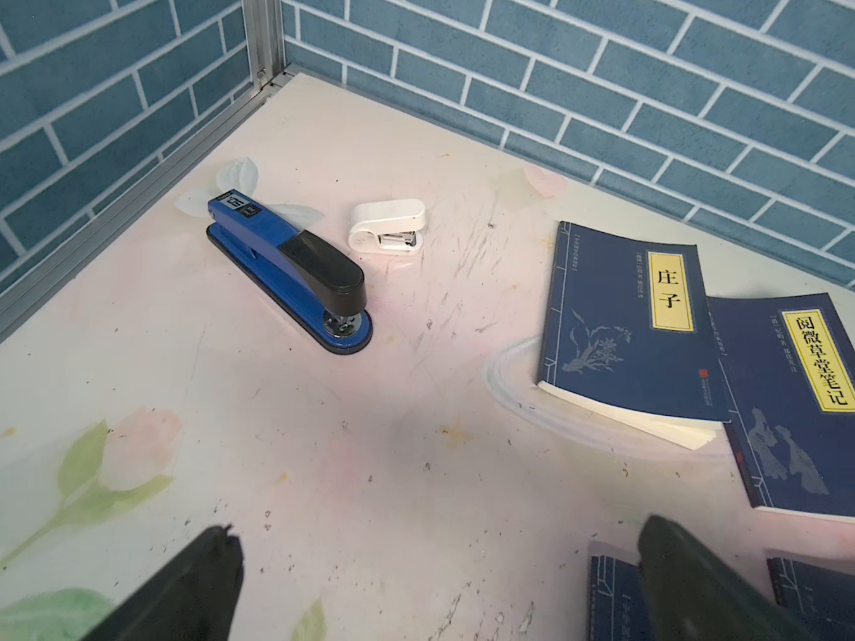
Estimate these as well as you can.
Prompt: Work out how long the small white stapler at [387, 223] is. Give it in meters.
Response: 0.060 meters

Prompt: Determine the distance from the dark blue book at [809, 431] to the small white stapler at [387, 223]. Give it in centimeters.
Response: 37.1 centimeters

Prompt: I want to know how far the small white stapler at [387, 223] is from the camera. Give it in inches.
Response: 13.6 inches

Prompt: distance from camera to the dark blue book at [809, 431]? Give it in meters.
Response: 0.338 meters

